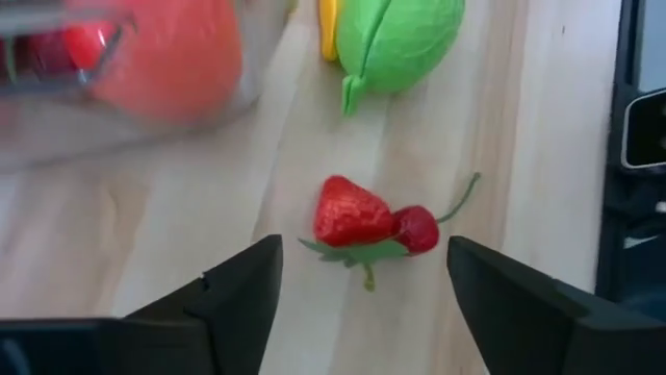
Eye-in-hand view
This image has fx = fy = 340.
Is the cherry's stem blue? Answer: No, the cherry's stem is green.
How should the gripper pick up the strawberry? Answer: Close the fingers gently around its red body, keeping clear of the cherry touching it.
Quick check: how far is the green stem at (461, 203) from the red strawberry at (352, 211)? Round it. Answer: 3 in
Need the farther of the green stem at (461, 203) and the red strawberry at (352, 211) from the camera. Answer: the green stem
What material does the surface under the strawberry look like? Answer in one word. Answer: Wood
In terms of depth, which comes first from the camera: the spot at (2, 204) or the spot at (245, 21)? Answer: the spot at (2, 204)
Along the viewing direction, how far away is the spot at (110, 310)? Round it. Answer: 5 in
